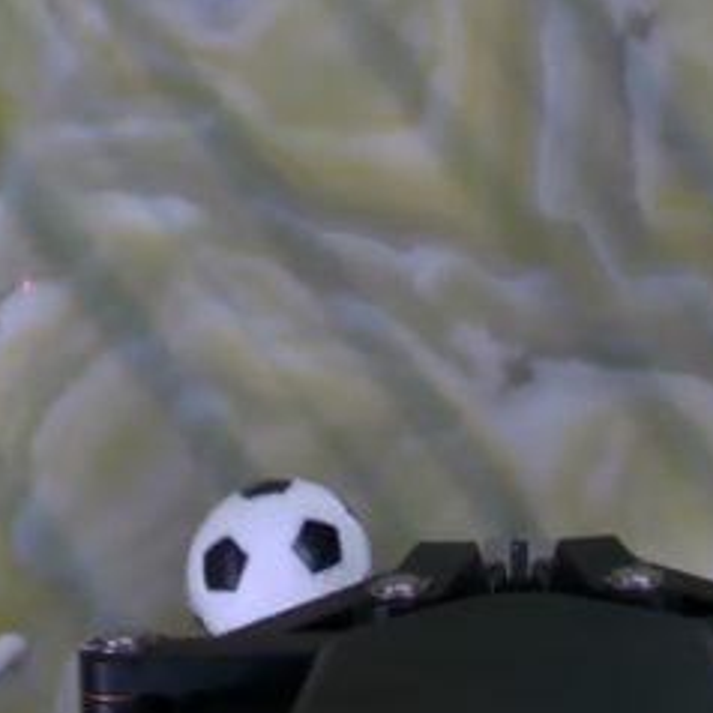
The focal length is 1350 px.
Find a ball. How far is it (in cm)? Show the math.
Position in the image: (280, 552)
Edges: (187, 579), (352, 516)
Apparent size = sqrt((352 - 187)^2 + (579 - 516)^2) = 177 px
True size ≈ 3.3 cm
Depth = focal length * true size / apparent size = 1350 * 3.3 / 177 = 25.2 cm
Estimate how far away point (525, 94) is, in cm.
29.7
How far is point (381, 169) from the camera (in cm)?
29.4
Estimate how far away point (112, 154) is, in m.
0.291
